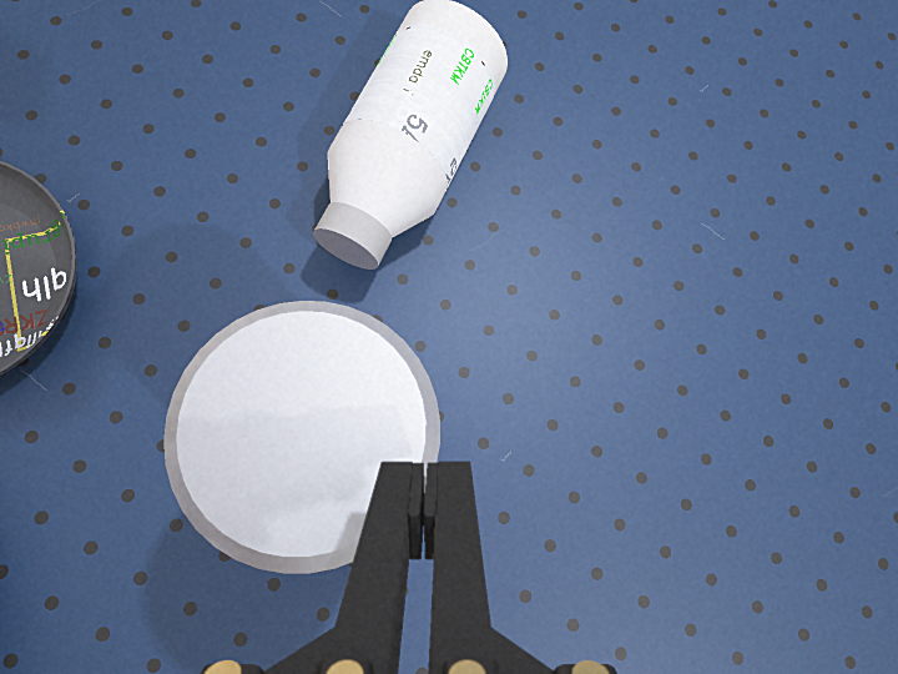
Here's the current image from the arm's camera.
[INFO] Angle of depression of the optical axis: 74 deg
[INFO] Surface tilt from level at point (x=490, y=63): 52 deg
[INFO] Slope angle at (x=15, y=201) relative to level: 31 deg
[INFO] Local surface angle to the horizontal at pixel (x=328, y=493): 0 deg
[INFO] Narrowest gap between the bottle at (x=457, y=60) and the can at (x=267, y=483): 46 millimeters
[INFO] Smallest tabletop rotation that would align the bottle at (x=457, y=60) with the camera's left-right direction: 66 deg
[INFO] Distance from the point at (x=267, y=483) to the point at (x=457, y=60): 195 millimeters
